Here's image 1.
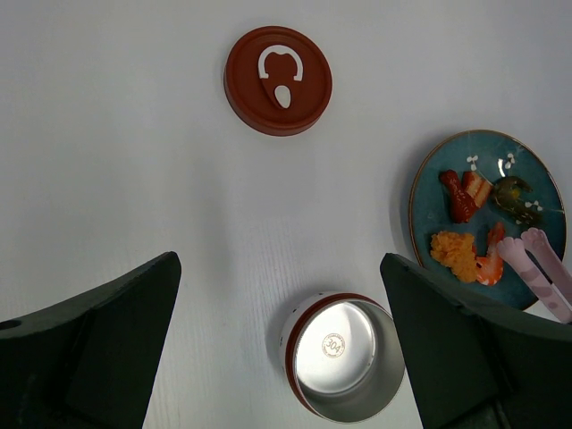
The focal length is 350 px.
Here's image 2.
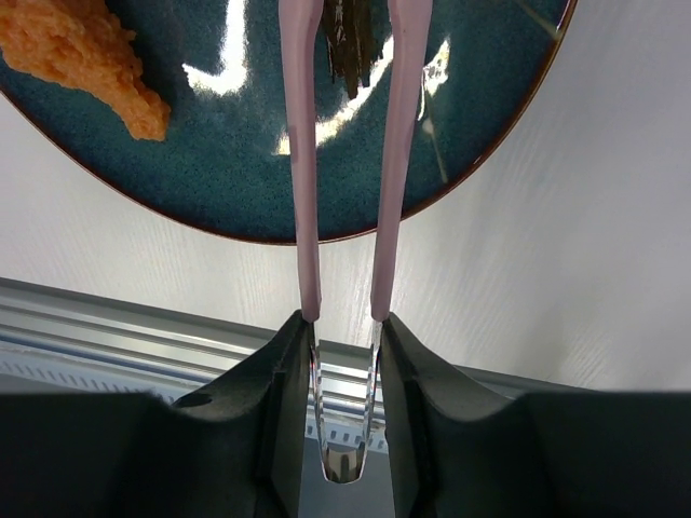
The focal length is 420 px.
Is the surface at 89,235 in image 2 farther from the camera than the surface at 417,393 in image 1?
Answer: yep
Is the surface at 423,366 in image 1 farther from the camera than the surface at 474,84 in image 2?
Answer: nope
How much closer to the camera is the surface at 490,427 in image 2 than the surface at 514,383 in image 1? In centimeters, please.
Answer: 2.3 centimetres
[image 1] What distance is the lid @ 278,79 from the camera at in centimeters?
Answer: 36.0 centimetres
